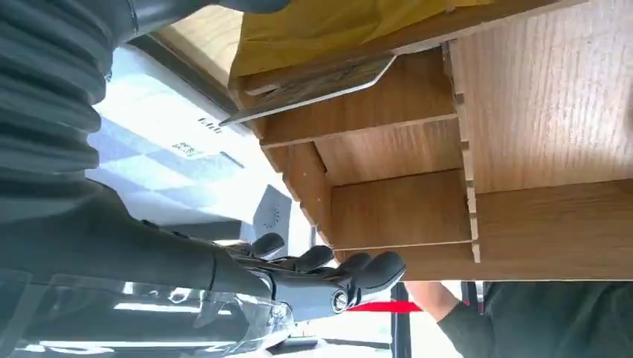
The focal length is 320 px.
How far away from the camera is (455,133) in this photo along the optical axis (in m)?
0.197

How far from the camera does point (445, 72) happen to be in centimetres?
14.4

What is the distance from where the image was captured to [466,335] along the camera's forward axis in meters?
0.732

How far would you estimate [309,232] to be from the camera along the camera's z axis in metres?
1.513

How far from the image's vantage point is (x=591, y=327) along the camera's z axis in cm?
62.1

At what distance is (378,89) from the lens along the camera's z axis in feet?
0.511

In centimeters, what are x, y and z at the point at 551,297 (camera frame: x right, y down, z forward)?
(49.7, 24.6, 67.9)

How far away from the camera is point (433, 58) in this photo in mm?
151

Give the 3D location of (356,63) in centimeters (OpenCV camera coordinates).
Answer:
(1.6, -4.9, 13.2)

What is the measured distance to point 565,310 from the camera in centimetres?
65.5

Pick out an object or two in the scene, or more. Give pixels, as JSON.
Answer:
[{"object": "card", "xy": [313, 86]}, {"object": "sensor", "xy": [171, 141]}]
